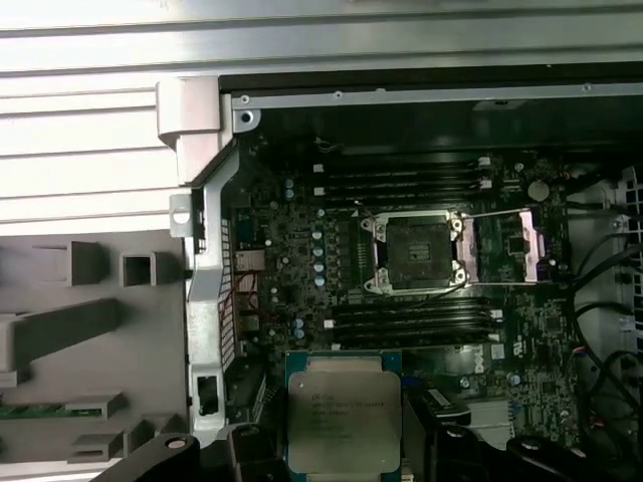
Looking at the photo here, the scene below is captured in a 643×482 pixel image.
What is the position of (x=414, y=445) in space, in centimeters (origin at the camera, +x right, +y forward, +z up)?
(3.0, 12.7, -6.4)

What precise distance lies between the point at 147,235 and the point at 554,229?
37.9cm

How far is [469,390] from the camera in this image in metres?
0.36

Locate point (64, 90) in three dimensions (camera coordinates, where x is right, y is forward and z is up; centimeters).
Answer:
(-24.4, 37.5, 14.8)

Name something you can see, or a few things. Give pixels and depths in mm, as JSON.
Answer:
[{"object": "cpu", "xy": [342, 419], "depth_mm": 149}]

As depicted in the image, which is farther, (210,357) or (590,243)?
(590,243)

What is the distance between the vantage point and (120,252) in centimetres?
36.9

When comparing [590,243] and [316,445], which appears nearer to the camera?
[316,445]

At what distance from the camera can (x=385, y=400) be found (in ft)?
0.49

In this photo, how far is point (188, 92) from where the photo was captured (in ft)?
0.68

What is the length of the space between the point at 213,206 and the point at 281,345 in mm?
176

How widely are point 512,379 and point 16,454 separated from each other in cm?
45.7

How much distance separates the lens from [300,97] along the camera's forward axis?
21.1cm

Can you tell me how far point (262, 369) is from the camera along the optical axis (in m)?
0.34

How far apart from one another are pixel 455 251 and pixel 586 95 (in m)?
0.17

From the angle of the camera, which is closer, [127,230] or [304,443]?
[304,443]

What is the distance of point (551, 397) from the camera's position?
0.36 m

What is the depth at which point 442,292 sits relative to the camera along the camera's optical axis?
360mm
